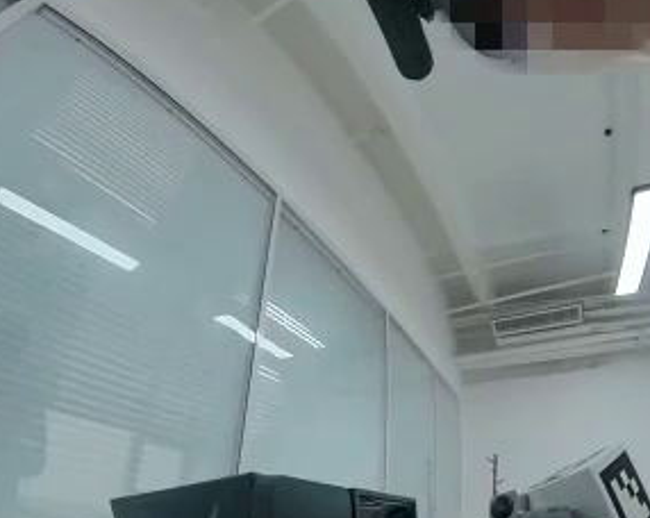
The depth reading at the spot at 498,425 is 3.06 metres.
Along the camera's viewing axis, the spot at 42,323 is 0.55 metres out.
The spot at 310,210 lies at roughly 1.65 metres from the camera.
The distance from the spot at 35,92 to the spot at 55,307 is 0.57 metres.
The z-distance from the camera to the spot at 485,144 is 2.36 metres.
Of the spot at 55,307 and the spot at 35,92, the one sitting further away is the spot at 35,92.
